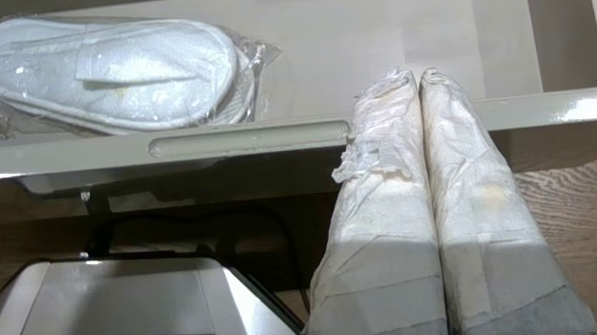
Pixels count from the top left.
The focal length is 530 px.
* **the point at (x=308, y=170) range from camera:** 365mm.
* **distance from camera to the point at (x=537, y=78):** 459mm.
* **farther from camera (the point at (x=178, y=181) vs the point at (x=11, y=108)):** The point at (x=11, y=108).
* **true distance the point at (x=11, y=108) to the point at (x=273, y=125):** 381mm.
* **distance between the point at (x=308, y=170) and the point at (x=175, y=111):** 185mm.
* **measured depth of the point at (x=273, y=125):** 310mm.
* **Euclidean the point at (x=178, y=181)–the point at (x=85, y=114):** 212mm.
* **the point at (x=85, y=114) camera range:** 530mm.
